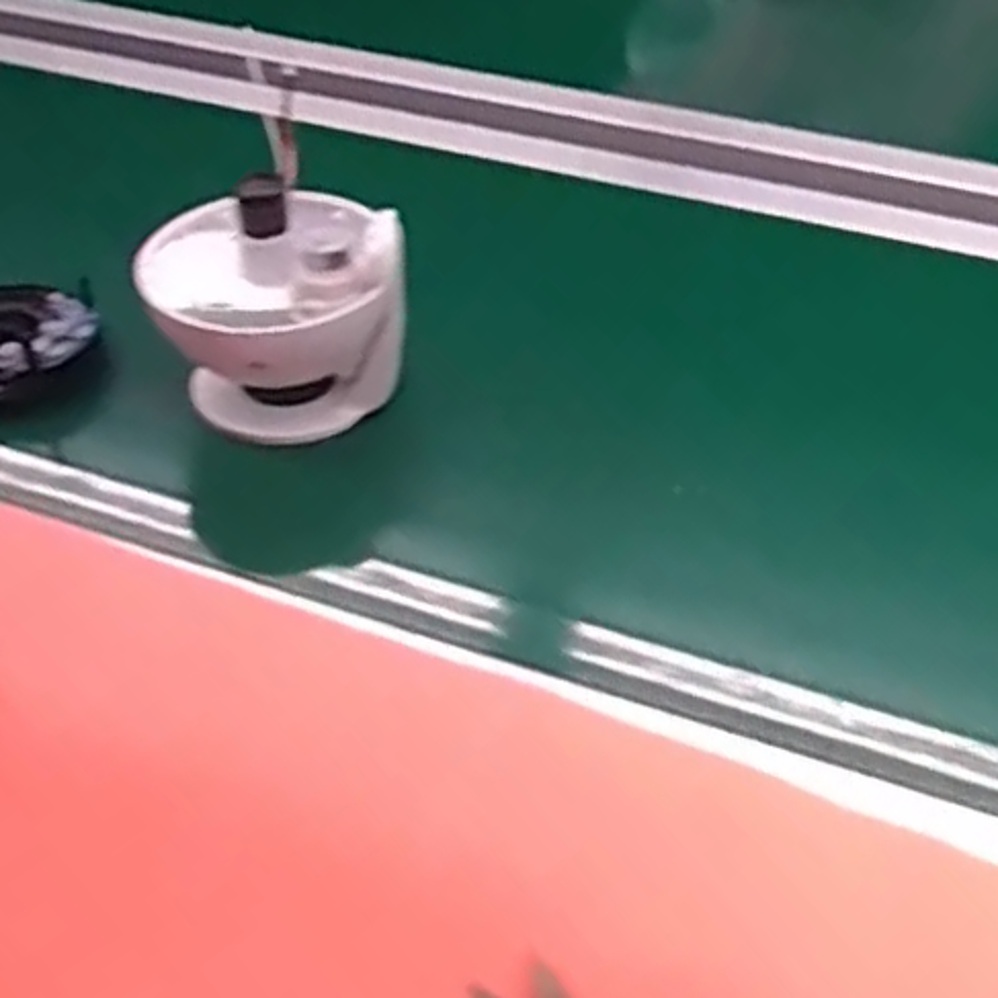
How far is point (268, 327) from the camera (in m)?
0.553
